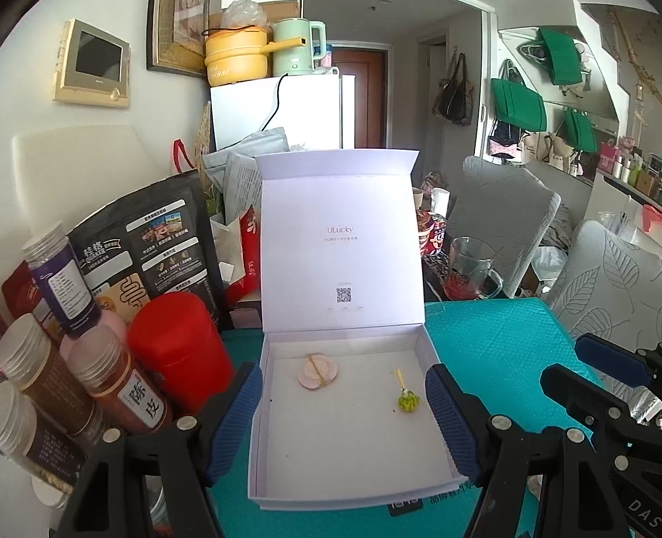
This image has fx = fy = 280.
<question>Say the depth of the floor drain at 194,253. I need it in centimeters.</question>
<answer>can't see any floor drain</answer>
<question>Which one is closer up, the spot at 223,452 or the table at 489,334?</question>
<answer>the spot at 223,452</answer>
